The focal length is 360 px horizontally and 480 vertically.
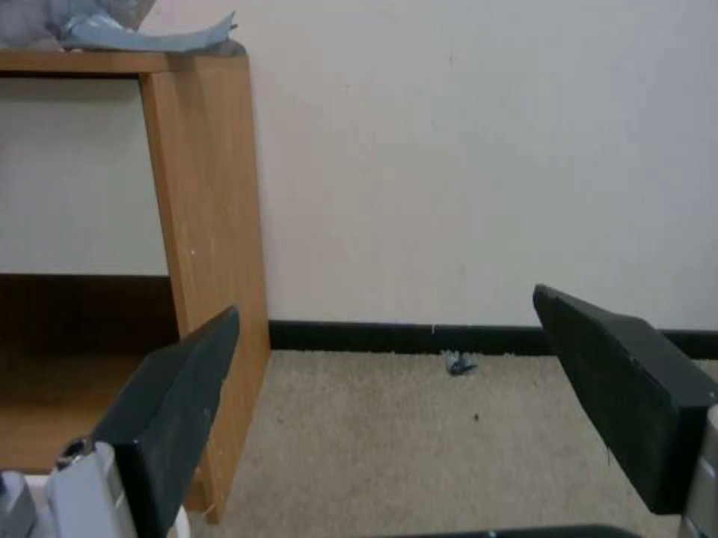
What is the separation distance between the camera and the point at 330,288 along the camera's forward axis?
2.629 ft

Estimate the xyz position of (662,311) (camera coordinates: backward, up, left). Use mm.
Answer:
(-830, -73, -693)

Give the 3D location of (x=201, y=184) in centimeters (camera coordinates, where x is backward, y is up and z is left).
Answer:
(-45.1, 7.9, 19.8)

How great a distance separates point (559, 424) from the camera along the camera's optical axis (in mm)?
673

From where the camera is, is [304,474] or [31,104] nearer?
[31,104]

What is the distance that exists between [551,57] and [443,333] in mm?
459

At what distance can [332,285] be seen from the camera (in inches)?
31.43

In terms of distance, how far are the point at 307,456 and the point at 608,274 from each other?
2.300ft

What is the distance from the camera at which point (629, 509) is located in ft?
1.817

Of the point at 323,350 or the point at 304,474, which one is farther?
the point at 323,350

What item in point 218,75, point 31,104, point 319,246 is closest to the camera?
point 31,104

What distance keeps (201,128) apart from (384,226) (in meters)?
0.398

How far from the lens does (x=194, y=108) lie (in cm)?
42.8

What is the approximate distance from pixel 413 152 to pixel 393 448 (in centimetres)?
40.7

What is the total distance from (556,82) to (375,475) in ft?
1.990

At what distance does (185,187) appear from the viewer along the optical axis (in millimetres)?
408

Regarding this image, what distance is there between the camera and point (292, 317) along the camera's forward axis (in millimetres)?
822

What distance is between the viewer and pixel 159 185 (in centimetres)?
37.4

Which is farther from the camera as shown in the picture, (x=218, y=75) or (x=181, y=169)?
(x=218, y=75)

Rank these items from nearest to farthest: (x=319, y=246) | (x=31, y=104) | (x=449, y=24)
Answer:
(x=31, y=104) < (x=449, y=24) < (x=319, y=246)

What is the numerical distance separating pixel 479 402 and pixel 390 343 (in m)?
0.213

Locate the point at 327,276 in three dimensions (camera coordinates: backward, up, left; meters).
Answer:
(-0.791, -0.012, 0.071)

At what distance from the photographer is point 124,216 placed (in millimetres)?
386
